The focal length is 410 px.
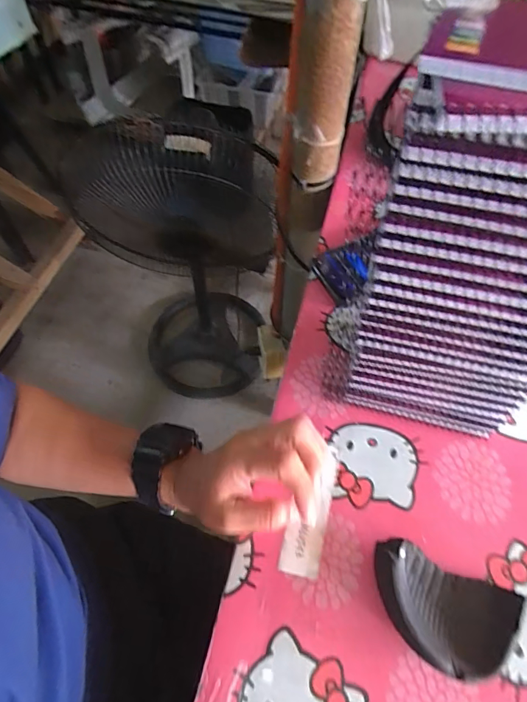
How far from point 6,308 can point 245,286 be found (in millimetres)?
803

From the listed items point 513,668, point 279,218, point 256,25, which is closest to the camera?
point 513,668

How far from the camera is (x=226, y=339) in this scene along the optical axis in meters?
1.337

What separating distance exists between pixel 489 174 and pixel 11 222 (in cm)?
161.5

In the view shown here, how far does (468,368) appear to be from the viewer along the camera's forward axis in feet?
0.991

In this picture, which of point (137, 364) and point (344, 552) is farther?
point (137, 364)

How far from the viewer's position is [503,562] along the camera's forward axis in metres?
0.320

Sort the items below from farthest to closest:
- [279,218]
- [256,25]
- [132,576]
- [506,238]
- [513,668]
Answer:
[256,25]
[279,218]
[132,576]
[513,668]
[506,238]

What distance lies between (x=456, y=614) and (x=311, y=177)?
48.6 cm

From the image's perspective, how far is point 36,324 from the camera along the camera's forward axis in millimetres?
1416

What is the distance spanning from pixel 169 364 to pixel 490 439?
1118 mm

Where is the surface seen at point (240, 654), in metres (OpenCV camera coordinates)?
(-0.016, 0.217, 0.294)

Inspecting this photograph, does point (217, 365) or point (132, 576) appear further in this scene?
point (217, 365)

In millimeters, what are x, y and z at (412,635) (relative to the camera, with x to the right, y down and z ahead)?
(102, 194, 280)

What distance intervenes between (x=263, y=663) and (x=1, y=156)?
193.3cm

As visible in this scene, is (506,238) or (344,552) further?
(344,552)

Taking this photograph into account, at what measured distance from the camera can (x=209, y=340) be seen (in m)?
1.336

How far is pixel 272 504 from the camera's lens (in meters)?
0.273

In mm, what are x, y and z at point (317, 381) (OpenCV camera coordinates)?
(52, 29, 399)

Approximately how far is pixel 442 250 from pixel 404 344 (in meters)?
0.086

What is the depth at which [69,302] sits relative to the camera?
1.493 meters

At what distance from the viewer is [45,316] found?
1.444 meters

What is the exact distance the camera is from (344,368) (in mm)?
343
